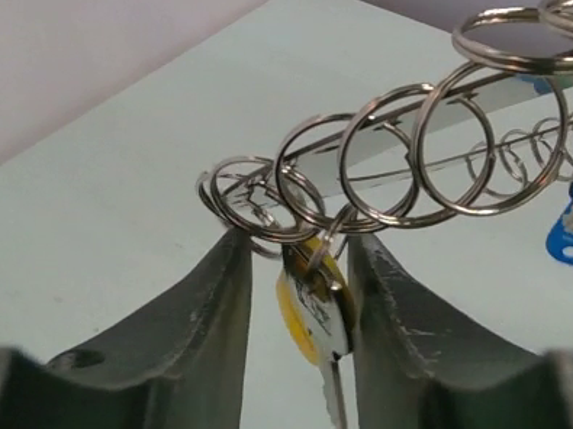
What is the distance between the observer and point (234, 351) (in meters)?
0.106

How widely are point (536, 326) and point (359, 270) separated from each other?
0.442m

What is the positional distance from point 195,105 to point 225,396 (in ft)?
2.156

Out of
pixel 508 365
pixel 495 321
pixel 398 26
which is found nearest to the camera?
pixel 508 365

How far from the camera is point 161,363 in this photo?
7.4cm

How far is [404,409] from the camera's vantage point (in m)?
0.066

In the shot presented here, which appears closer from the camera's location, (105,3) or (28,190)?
(28,190)

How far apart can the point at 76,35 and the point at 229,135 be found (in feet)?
0.657

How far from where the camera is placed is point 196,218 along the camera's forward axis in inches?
23.91

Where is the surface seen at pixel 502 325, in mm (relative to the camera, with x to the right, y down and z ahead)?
(178, 90, 515)

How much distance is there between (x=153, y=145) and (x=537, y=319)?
420 mm

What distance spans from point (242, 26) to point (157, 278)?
422 mm

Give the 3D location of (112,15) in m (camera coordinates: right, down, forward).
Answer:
(-0.198, -0.227, 0.698)

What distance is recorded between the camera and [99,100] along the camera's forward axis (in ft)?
2.435

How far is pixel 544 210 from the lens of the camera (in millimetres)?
593

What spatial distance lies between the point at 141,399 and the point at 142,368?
23mm

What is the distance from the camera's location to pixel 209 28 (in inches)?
32.58

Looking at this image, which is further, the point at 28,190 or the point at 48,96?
the point at 48,96

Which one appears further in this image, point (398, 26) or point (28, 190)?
point (398, 26)

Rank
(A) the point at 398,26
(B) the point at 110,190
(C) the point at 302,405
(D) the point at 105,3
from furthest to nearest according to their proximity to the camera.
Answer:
(A) the point at 398,26, (D) the point at 105,3, (B) the point at 110,190, (C) the point at 302,405

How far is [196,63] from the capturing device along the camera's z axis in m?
0.783

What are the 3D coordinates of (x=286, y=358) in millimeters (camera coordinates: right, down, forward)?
(0, 113, 504)

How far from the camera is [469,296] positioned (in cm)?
53.3
